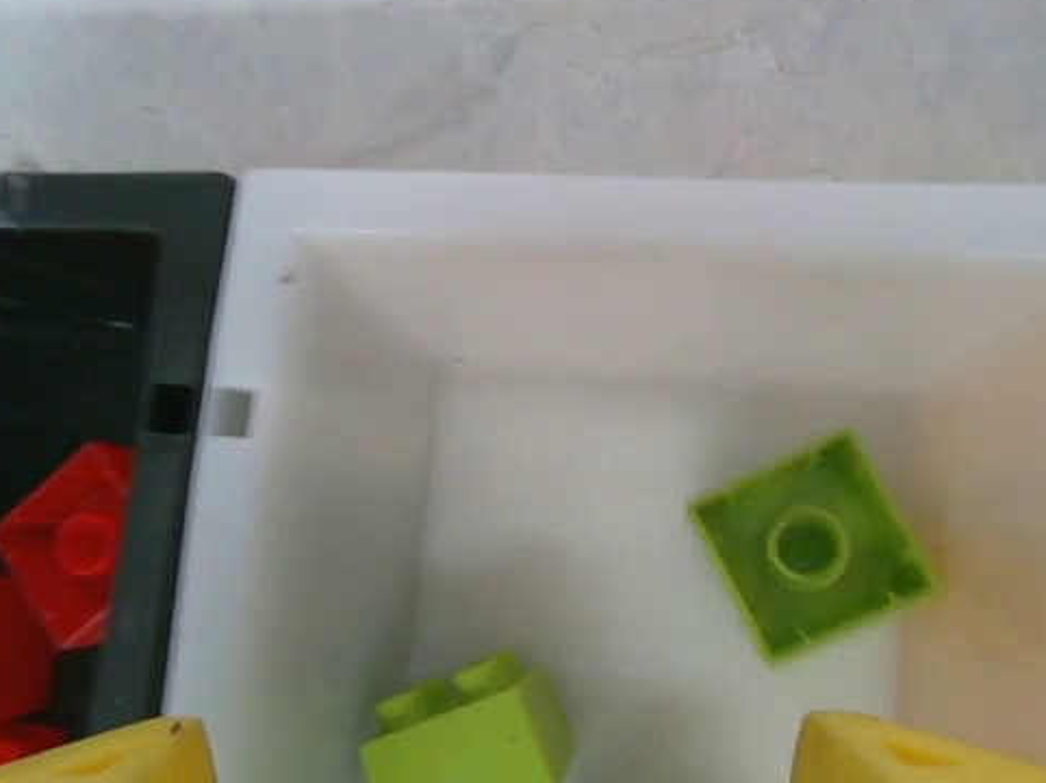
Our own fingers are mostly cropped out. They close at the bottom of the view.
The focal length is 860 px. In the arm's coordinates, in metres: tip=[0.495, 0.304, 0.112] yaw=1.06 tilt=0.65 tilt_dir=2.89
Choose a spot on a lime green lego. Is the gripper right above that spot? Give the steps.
Lime green lego: pixel (476, 745)
Going straight down, the gripper lands at: (580, 677)
Gap right in the picture ≈ -0.015 m
Gap up in the picture ≈ -0.008 m
Picture right, in the arm's axes = (cos(yaw), sin(yaw)) = (cos(1.06), sin(1.06)) = (0.489, 0.872)
Picture up, in the arm's axes = (-sin(yaw), cos(yaw)) = (-0.872, 0.489)
Move = gap right * picture right + gap up * picture up = -0.015 * (0.489, 0.872) + (-0.008) * (-0.872, 0.489) = (0.000, -0.017) m
New position = tip + move = (0.495, 0.304) + (0.000, -0.017) = (0.495, 0.287) m
Distance to move = sqrt(0.000^2 + (-0.017)^2) = 0.017 m
Lined up (within 0.02 m)? 0.017 < 0.02, so yes
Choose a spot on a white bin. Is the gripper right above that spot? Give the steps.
White bin: pixel (480, 380)
Going straight down, the gripper lands at: (580, 677)
Gap right in the picture ≈ -0.019 m
Gap up in the picture ≈ 0.063 m
Picture right, in the arm's axes = (cos(yaw), sin(yaw)) = (cos(1.06), sin(1.06)) = (0.489, 0.872)
Picture up, in the arm's axes = (-sin(yaw), cos(yaw)) = (-0.872, 0.489)
Move = gap right * picture right + gap up * picture up = -0.019 * (0.489, 0.872) + 0.063 * (-0.872, 0.489) = (-0.064, 0.014) m
New position = tip + move = (0.495, 0.304) + (-0.064, 0.014) = (0.431, 0.318) m
Distance to move = sqrt((-0.064)^2 + 0.014^2) = 0.066 m
Lined up (within 0.02 m)? 0.066 >= 0.02, so no
